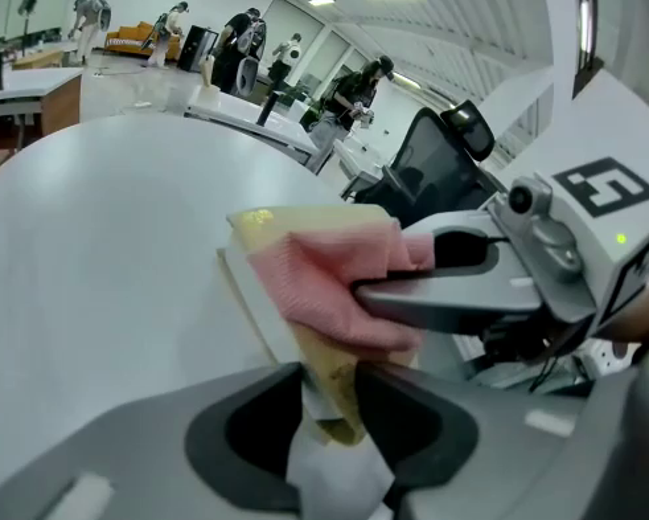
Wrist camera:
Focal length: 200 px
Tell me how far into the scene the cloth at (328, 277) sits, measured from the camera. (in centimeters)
Roughly 11.3cm from the viewpoint.

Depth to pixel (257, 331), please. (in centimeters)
Approximately 13.7cm.

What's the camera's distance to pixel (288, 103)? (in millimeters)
Estimated at 4788mm.

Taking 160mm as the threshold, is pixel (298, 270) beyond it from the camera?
No.

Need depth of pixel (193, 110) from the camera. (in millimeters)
647mm from the camera.

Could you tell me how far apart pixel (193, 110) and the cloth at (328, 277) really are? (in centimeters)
Just about 101.1cm.

